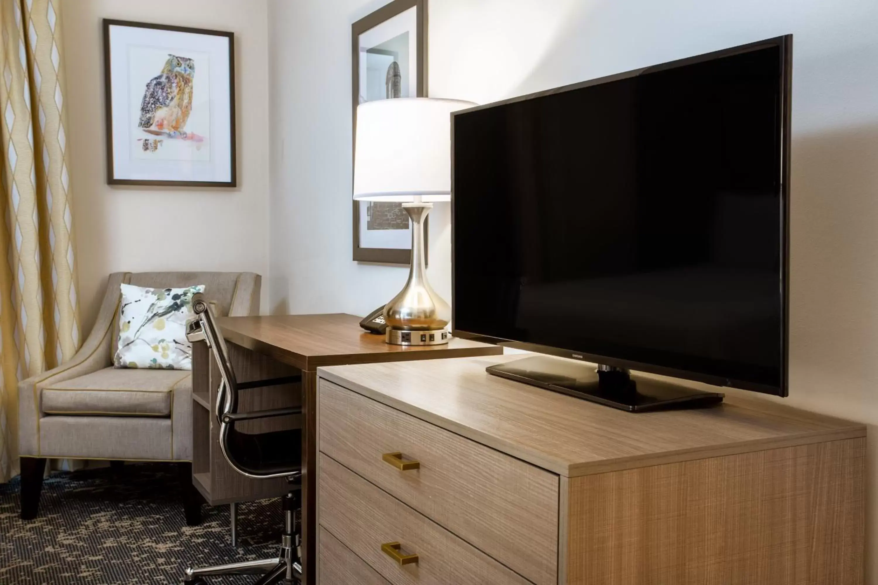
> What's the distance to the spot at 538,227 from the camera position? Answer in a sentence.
The camera is separated from the spot at 538,227 by 2.78 meters.
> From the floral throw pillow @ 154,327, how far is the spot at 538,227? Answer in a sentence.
distance from the floral throw pillow @ 154,327 to the spot at 538,227 is roughly 2.25 meters
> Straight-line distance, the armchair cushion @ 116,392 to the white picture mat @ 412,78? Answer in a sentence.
The armchair cushion @ 116,392 and the white picture mat @ 412,78 sit about 1.46 meters from each other.
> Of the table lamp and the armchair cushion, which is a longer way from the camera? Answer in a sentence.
Out of the table lamp and the armchair cushion, the one further from the camera is the armchair cushion.
